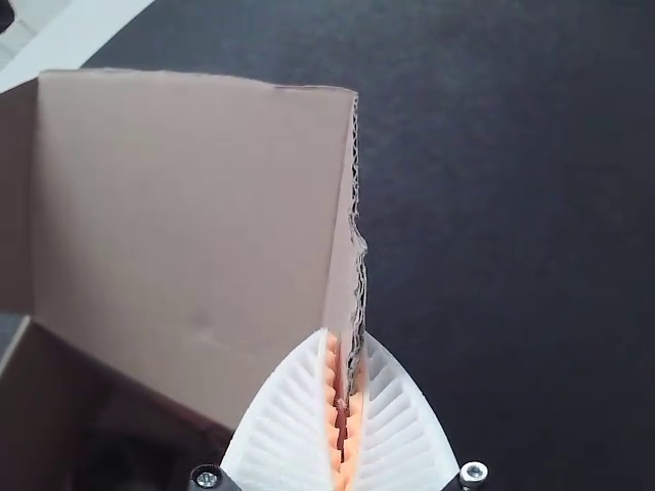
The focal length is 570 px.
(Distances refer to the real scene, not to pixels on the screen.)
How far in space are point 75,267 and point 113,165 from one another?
57 mm

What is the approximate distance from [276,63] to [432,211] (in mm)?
242

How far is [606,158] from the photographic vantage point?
0.369m

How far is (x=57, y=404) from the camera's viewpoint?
282 millimetres

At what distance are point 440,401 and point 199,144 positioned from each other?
0.184 metres

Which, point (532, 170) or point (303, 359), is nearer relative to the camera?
point (303, 359)

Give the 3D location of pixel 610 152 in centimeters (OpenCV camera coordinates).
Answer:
(20.7, -7.9, 37.0)

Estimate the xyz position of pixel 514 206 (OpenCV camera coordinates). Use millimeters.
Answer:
(119, -35, 359)

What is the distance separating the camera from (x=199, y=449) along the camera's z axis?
0.973 ft

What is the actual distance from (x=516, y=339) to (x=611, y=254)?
90 millimetres

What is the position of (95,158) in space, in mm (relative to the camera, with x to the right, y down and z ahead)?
(-103, -43, 219)

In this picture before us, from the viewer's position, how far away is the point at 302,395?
0.412 feet

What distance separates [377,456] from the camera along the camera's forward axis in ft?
0.349

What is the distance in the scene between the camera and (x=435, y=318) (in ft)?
1.060

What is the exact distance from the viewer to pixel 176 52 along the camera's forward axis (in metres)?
0.569

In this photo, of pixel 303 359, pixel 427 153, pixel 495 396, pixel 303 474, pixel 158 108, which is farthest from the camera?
pixel 427 153

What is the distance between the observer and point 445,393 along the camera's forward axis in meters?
0.294

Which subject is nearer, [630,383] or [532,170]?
[630,383]

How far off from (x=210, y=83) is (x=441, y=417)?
203 millimetres

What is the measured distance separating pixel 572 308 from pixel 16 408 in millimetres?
321

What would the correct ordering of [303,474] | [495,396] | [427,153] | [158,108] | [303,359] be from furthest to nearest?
[427,153], [495,396], [158,108], [303,359], [303,474]

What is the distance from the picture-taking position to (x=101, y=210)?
8.92 inches
